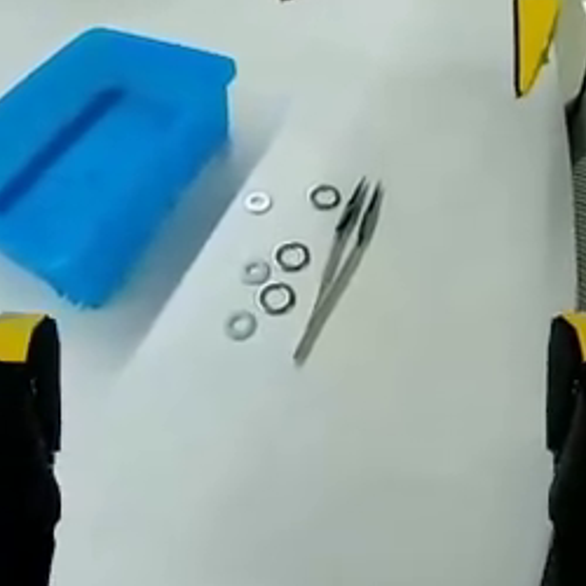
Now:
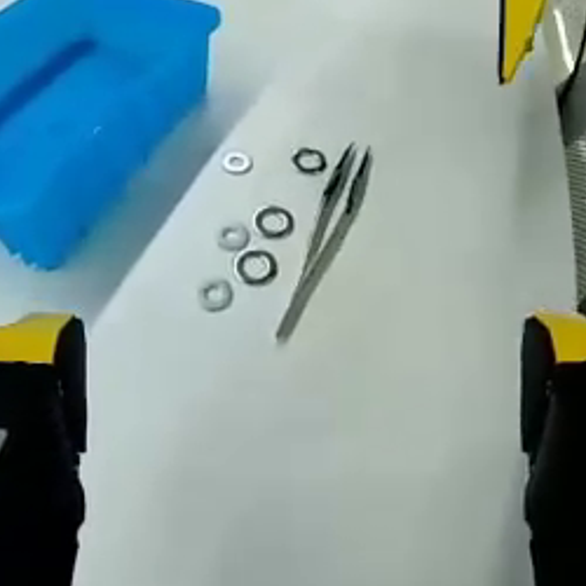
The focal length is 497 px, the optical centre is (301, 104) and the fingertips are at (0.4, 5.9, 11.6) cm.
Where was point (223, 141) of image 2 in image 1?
[245, 183]
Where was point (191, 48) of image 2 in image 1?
[211, 99]
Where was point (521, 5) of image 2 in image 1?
[535, 18]
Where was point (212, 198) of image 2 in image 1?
[235, 236]
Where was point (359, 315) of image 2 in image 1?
[370, 338]
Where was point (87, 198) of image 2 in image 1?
[124, 243]
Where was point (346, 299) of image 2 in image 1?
[361, 325]
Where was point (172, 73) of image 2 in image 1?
[196, 123]
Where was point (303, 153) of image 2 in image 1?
[319, 190]
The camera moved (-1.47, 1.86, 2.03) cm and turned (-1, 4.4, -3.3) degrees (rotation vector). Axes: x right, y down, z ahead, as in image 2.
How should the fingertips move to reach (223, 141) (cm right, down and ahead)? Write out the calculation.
Match in image 1: (245, 183)
Lens distortion: small
With the camera's turn undone = (245, 183) rotated by (1, -4.4, 3.3) degrees = (202, 171)
Disparity in y = 171 − 141 = 30 px
Pixels from centre = 171 − 104 = 67 px
Depth = (focal length × move down − pixels from centre × move ahead) / disparity = (497 × 1.86 − 67 × 2.03) / 30 = (924.42 − 136.01) / 30 = 788.41 / 30 = 26.3 cm
Right of the camera = (x − centre x) × depth / focal length = (223 − 301) × 26.3 / 497 = -4.1 cm
Down from the camera = (y − centre y) × depth / focal length = (141 − 104) × 26.3 / 497 = 2.0 cm
Offset = (right, down, depth) − fingertips = (-4.1, 2.0, 26.3) − (0.4, 5.9, 11.6) = (-4.5, -3.9, 14.7) cm
Between the fingers? no
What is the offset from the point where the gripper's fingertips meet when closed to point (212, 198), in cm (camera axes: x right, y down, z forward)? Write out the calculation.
Match in image 1: (235, 236)
Lens distortion: too large to triangulate
Depth by eye ≈ 23.7 cm
Right of the camera ≈ -4.4 cm
Down from the camera ≈ 4.6 cm
Offset = (right, down, depth) − fingertips = (-4.4, 4.6, 23.7) − (0.4, 5.9, 11.6) = (-4.8, -1.3, 12.1) cm
Between the fingers? no
